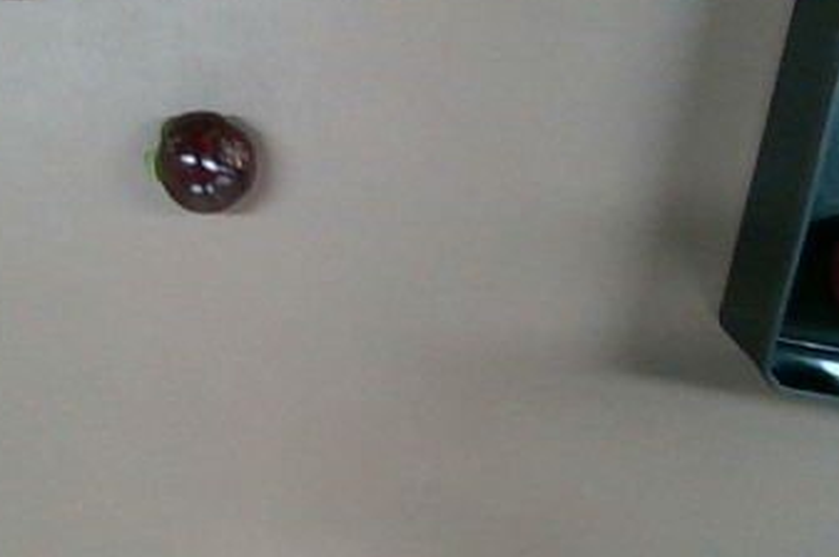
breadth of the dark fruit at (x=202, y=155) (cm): 6
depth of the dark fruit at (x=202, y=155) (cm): 55
